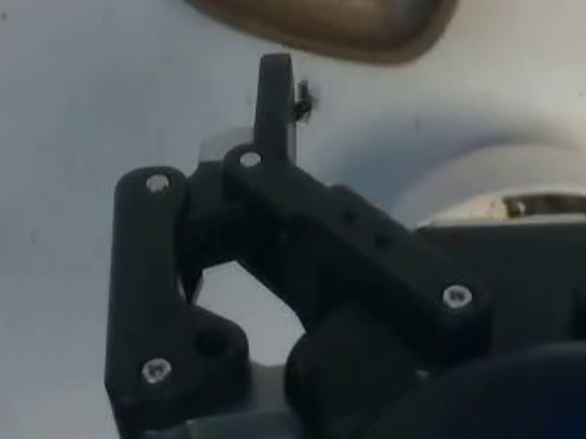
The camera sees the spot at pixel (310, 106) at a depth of 0.37 m.
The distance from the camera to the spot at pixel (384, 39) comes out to 0.34 m.
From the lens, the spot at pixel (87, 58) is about 0.36 m away.
